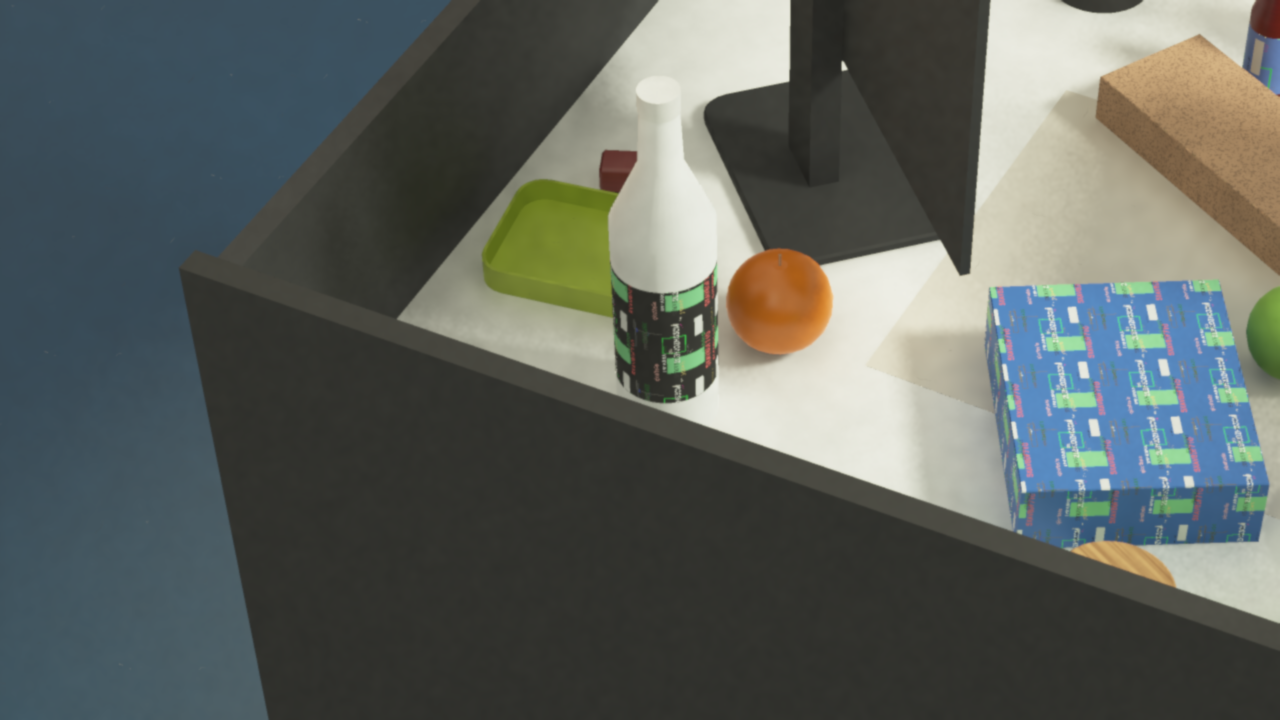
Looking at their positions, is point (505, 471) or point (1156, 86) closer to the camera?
point (505, 471)

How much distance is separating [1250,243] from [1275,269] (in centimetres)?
3.1

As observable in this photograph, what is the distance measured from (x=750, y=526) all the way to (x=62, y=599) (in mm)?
1504

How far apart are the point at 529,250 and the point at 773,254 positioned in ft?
0.725

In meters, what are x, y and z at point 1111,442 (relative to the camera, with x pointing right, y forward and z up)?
(0.331, 1.921, -0.058)

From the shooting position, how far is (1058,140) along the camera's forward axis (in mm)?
2251

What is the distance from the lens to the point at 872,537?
5.517 ft

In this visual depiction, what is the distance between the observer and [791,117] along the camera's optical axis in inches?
87.05

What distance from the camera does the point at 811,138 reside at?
2.167 meters

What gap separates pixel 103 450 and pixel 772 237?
1.296 meters

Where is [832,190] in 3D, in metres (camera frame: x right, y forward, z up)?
(0.155, 2.200, 0.136)

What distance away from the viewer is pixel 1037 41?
234.7 centimetres

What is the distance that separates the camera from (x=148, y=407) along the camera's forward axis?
3.258m

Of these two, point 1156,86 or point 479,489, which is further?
point 1156,86

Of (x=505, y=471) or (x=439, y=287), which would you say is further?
(x=439, y=287)

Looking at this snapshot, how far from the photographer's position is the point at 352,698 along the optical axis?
2098 mm

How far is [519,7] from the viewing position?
2150 mm
